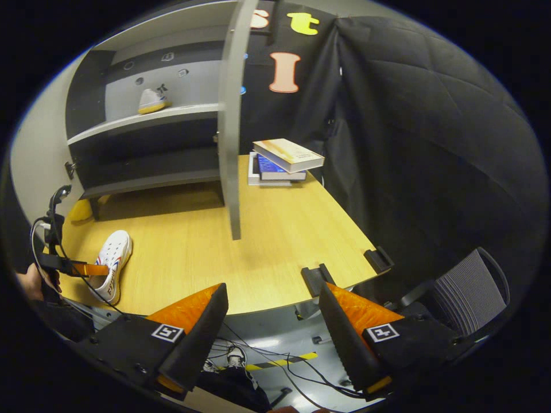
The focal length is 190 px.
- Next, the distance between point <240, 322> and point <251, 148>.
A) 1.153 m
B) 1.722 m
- A) 1.153 m
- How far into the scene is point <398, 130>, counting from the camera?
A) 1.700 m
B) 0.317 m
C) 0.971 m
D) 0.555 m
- D) 0.555 m
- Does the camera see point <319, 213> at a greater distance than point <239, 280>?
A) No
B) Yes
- B) Yes
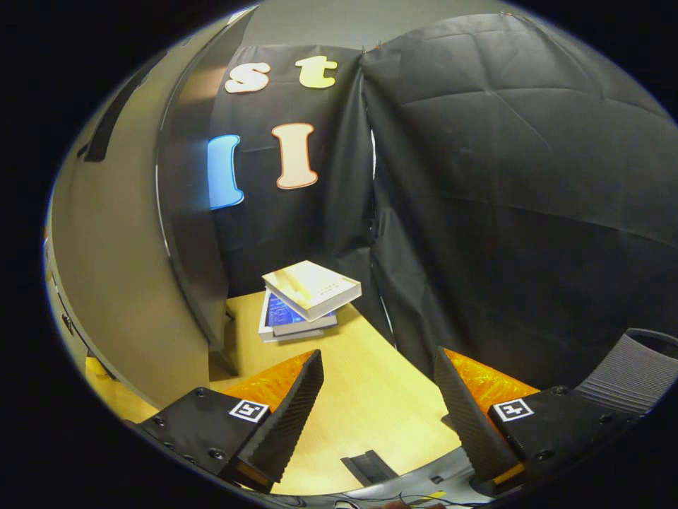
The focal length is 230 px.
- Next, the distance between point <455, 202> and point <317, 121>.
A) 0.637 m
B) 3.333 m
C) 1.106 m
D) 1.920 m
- A) 0.637 m
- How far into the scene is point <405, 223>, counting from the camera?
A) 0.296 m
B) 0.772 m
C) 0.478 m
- B) 0.772 m
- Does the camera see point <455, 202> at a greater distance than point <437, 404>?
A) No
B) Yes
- B) Yes
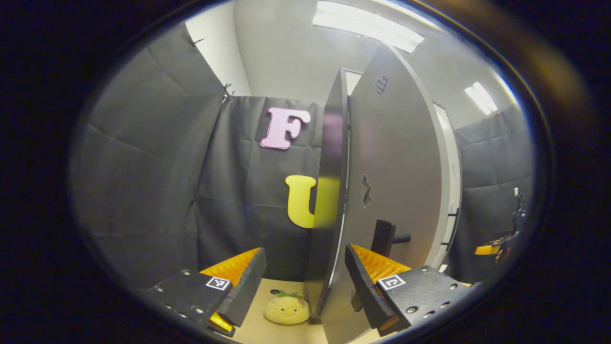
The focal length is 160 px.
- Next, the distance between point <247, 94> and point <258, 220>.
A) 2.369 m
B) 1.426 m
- A) 2.369 m
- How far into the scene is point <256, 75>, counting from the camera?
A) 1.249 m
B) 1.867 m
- B) 1.867 m
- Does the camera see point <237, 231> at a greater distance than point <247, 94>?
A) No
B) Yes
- A) No
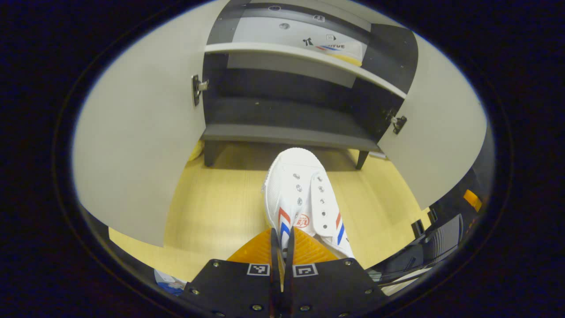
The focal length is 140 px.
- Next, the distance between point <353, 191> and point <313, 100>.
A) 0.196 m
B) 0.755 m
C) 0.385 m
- C) 0.385 m
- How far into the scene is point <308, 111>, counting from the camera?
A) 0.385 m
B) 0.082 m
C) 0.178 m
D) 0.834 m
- A) 0.385 m
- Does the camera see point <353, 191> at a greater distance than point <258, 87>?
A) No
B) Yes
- A) No
